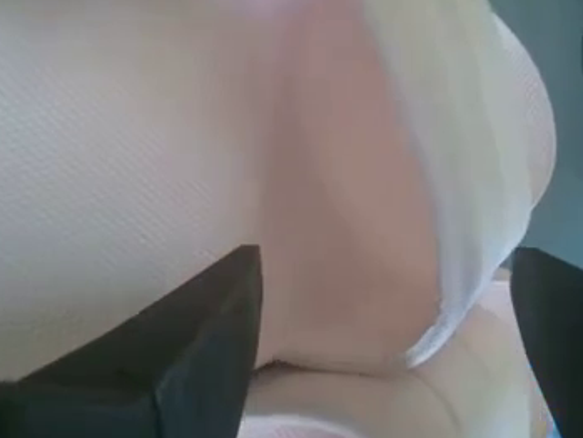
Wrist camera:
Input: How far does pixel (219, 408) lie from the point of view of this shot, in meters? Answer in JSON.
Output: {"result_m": 0.086}
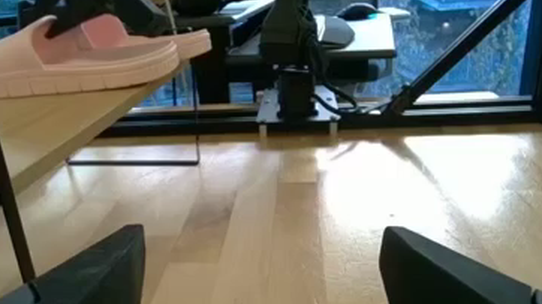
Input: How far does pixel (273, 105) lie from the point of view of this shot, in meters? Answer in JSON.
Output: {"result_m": 0.815}
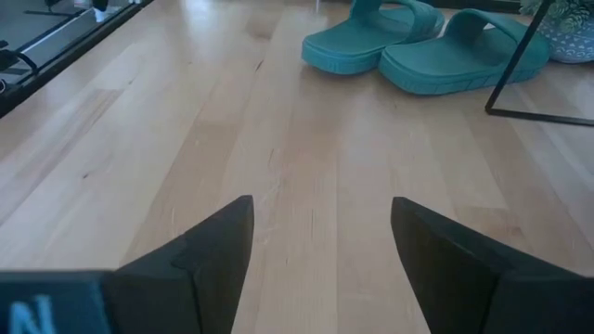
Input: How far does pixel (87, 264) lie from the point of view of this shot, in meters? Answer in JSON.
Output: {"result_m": 0.199}
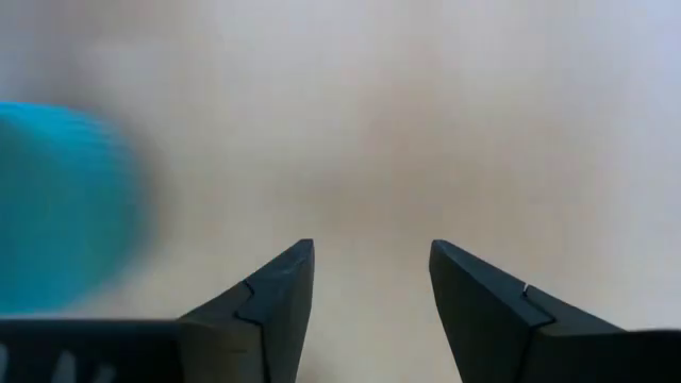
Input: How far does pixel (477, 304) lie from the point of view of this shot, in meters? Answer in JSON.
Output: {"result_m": 0.077}
